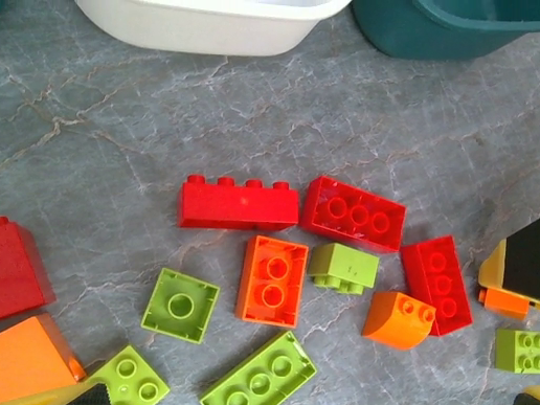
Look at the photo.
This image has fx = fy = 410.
Which direction, as seen by the camera, would carry the small lime green square brick at <137, 389> toward the orange brick at <400, 321> rather than away from it: right or left?
right
If this photo were rotated 180 degrees, would the orange brick at <400, 321> end up to the left or right of the small lime green square brick at <137, 389>?
left
